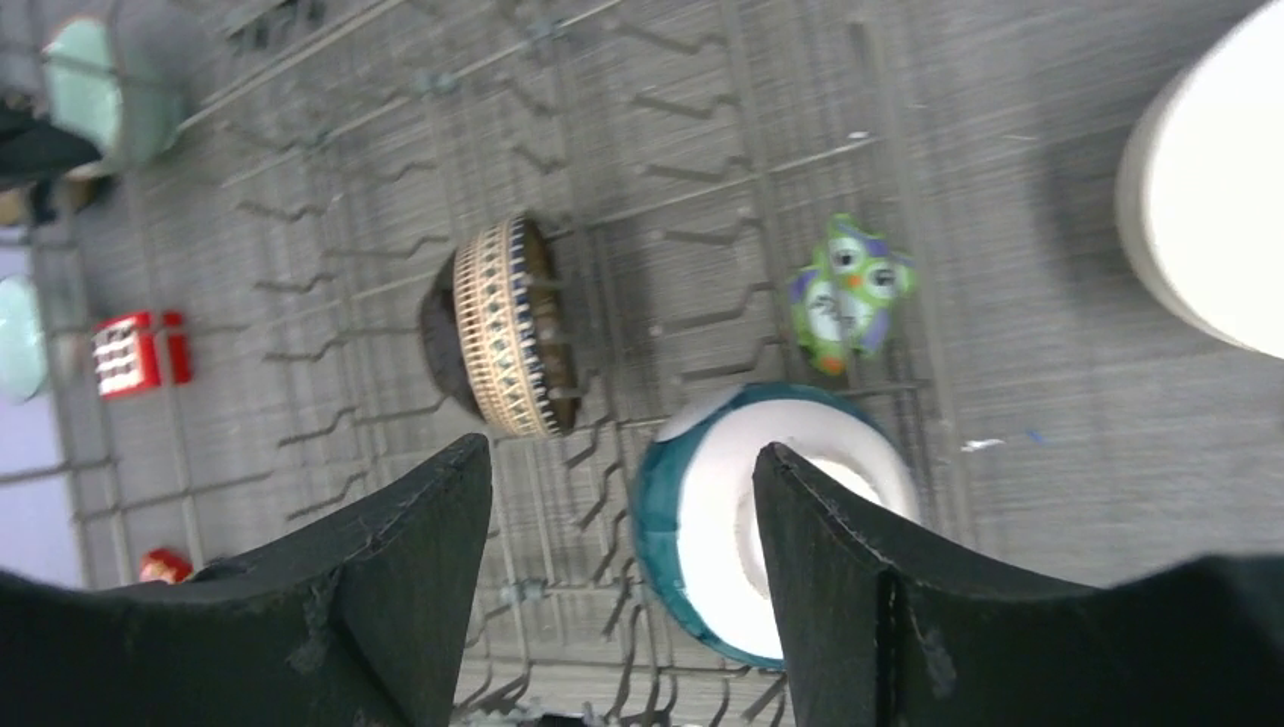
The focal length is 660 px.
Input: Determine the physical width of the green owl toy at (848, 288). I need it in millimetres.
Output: 51 millimetres
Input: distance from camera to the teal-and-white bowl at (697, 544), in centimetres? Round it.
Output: 24 centimetres
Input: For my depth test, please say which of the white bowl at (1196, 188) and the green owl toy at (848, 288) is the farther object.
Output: the green owl toy
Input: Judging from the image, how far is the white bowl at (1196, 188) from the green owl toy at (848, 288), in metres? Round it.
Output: 0.14 metres
